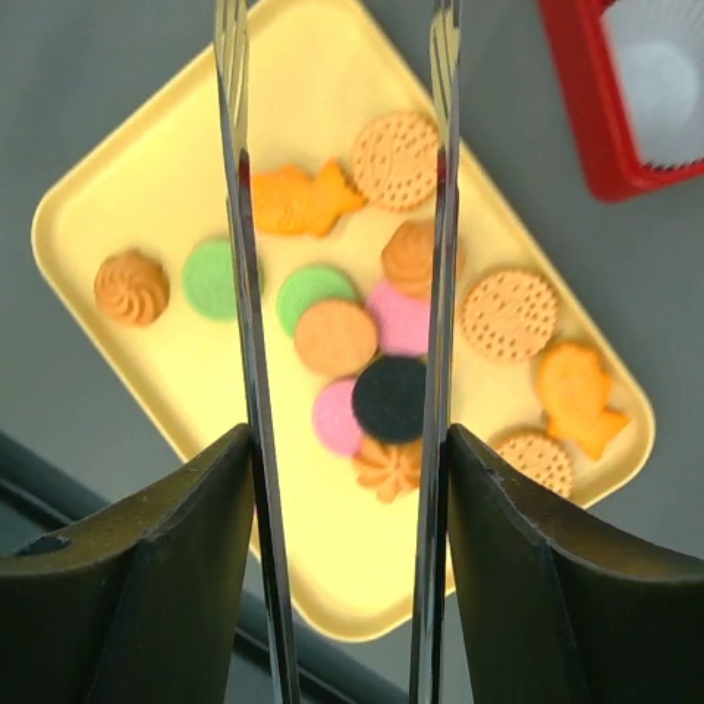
**Lateral shift needed to align the end effector with the black cookie at (387, 396) in cm? Use signs: + is left.**
-1.6

**Distance from the jaw tips to the yellow tray at (326, 72) along the approach axis in cm?**
22.1

**How far across, left or right, is the orange swirl cookie at (131, 286) from the jaws in cm? Positive means left.**
12.1

**The yellow tray at (326, 72) is on the left or the right of the end effector?**
left

**how much further does the gripper need to advance to be level with the red box at (616, 175)
[cm]**
13.6

**How far must the arm move sideways so the gripper is aligned with the red box at (616, 175) in cm? Use signs: + is left.**
-11.3

**How far does the TCP still need to travel forward to reach the level of the black cookie at (387, 396) in cm?**
9.3

